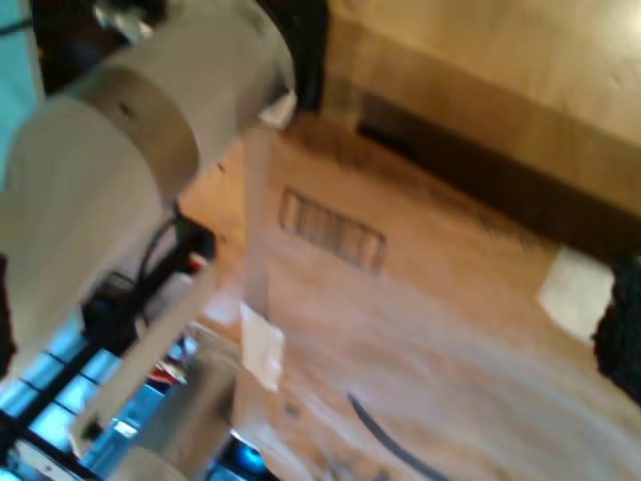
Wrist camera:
Checking the brown paper mailer seen at (421,331) against the white arm segment seen at (150,131), the farther from the camera turns out to be the brown paper mailer.
From the lens, the spot at pixel (530,17) is about 14.4 inches away.
Measured point to point, the brown paper mailer seen at (421,331) and the white arm segment seen at (150,131) are 9.3 inches apart.
Between the spot at pixel (287,268) and the spot at pixel (468,349), the distance is 6.0 inches.
From the lens, the spot at pixel (468,349) is about 17.3 inches away.
The distance from the camera to the spot at pixel (517,139) comes out to 16.6 inches.
The depth of the spot at pixel (386,50) is 16.9 inches.
